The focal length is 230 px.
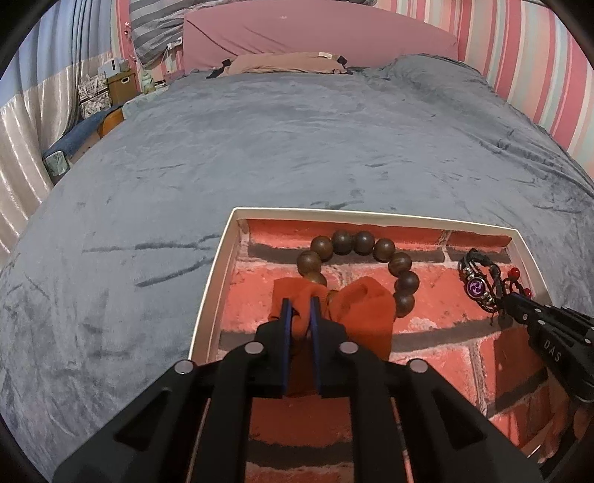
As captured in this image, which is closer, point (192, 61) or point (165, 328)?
point (165, 328)

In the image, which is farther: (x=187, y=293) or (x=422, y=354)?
(x=187, y=293)

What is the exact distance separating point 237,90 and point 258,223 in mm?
678

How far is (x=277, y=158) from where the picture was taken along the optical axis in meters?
0.31

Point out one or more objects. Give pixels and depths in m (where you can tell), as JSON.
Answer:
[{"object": "grey blanket", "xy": [297, 149], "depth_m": 0.326}, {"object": "white-rimmed tray", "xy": [215, 275], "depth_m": 0.150}, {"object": "wooden bead bracelet", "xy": [401, 262]}, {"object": "pink headboard", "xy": [319, 37]}, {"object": "tan pillow", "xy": [286, 63], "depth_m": 1.011}, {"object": "orange scrunchie", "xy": [366, 308], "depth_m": 0.113}]

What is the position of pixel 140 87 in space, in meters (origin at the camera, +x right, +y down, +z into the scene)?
(-1.272, -1.260, 1.190)

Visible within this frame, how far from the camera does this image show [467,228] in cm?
19.3

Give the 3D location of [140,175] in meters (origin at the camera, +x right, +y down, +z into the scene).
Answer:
(-0.249, -0.108, 0.289)

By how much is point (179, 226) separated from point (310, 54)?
1.45 metres

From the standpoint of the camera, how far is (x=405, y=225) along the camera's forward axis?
0.638 feet

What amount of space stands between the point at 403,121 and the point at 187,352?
23.86 inches

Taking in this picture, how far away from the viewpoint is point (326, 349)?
76mm

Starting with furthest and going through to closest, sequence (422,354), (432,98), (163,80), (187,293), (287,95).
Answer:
(163,80)
(432,98)
(287,95)
(187,293)
(422,354)

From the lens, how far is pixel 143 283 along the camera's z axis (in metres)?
0.17

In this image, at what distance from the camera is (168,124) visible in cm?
43.6

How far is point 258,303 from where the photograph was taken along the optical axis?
0.545 ft

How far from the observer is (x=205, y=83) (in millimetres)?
788

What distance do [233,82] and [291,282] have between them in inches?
37.09
